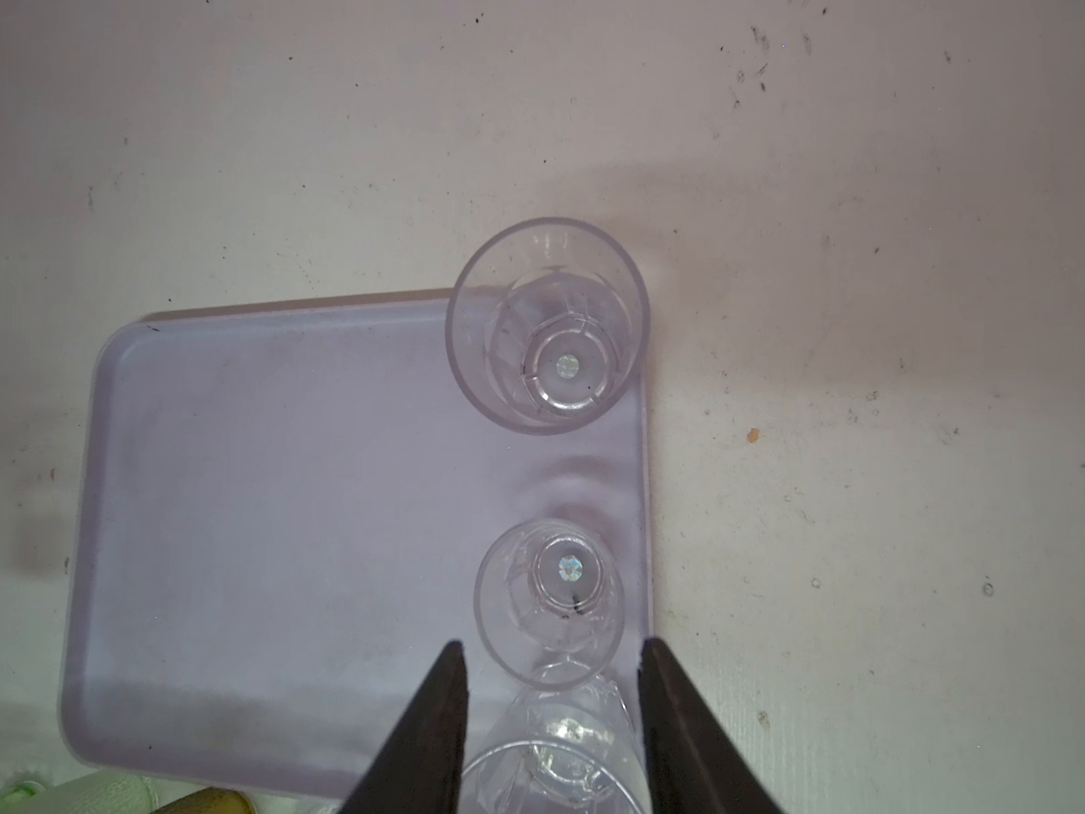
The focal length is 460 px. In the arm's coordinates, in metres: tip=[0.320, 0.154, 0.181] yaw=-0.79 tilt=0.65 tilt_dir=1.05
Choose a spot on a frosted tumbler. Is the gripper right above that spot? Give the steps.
Frosted tumbler: pixel (538, 363)
Going straight down, the gripper lands at: (599, 550)
Offset right in the image ≈ -0.034 m
Offset up in the image ≈ 0.101 m
Image right, in the arm's axes = (cos(yaw), sin(yaw)) = (cos(-0.79), sin(-0.79)) = (0.704, -0.710)
Image up, in the arm's axes = (-sin(yaw), cos(yaw)) = (0.710, 0.704)
Move = offset right × image right + offset up × image up = -0.034 × (0.704, -0.710) + 0.101 × (0.710, 0.704) = (0.048, 0.095) m
Target = tip + move = (0.320, 0.154) + (0.048, 0.095) = (0.368, 0.249) m
Length of the move = √(0.048² + 0.095²) = 0.106 m
Lined up (within 0.02 m)? 0.106 ≥ 0.02, so no
